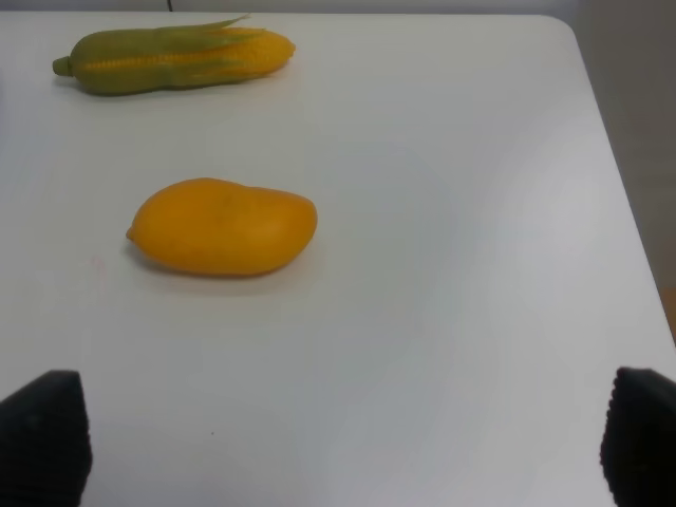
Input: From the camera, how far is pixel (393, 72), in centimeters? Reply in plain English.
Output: Seen from the camera, pixel (393, 72) lies at a depth of 56.4 centimeters.
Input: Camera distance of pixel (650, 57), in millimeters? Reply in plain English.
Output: The distance from the camera to pixel (650, 57) is 734 millimeters.
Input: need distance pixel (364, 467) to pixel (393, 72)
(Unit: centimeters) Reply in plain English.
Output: The distance from pixel (364, 467) to pixel (393, 72) is 35.0 centimeters.
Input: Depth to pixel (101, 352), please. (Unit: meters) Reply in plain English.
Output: The estimated depth of pixel (101, 352) from the camera is 0.397 meters.
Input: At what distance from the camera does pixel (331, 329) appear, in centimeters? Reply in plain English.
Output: Looking through the camera, pixel (331, 329) is about 40.2 centimeters away.
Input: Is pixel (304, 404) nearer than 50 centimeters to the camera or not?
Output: yes
